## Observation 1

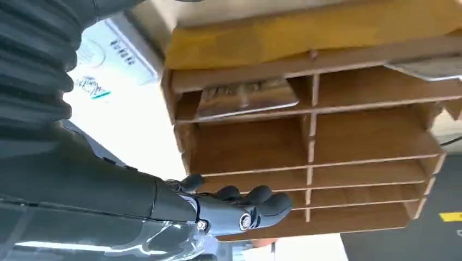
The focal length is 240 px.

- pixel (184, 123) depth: 19.0 cm
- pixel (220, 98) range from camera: 14.3 cm
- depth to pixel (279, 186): 20.6 cm
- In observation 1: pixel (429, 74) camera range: 12.6 cm
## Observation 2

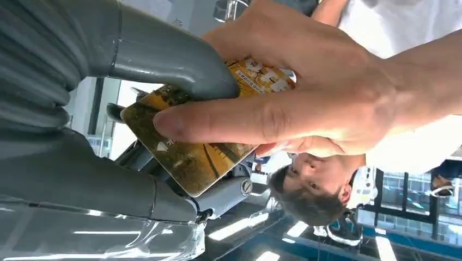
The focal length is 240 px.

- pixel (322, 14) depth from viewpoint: 64.8 cm
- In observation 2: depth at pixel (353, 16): 61.6 cm
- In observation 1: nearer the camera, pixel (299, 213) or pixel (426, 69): pixel (426, 69)
